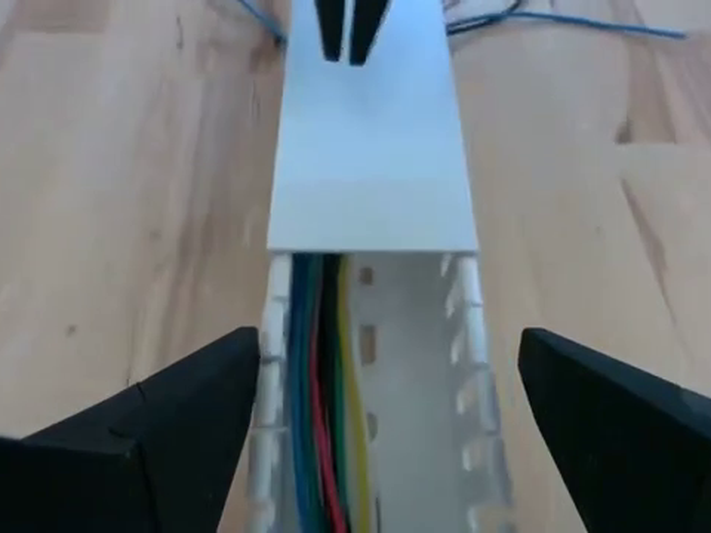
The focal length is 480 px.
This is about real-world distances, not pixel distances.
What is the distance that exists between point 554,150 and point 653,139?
0.143ft

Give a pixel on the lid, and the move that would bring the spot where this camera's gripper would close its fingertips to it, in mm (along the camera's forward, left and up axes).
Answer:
(369, 163), offset (16, 4, 47)

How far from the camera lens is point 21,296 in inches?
6.30

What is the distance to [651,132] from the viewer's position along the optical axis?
0.667 ft

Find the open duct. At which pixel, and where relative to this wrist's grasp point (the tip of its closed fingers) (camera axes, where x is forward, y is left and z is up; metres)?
(452, 430), offset (0.032, -0.020, -0.028)

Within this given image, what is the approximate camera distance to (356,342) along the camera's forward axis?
0.153 m

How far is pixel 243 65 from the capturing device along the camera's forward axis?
219 millimetres

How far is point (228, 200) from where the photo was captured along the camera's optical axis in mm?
182

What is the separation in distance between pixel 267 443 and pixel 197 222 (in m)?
0.105

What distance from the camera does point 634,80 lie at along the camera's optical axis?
0.718 ft

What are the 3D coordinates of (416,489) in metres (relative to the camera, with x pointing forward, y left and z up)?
(0.133, -0.017, -0.062)

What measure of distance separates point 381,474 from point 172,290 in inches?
3.56

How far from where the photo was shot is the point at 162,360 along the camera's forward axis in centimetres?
15.0

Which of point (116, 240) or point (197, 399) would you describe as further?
point (116, 240)

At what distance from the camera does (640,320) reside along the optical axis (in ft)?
0.527

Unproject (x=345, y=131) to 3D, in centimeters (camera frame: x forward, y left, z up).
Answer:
(13.1, 0.3, 3.7)

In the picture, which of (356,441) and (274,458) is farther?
(356,441)

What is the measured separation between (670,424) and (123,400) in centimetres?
7.7
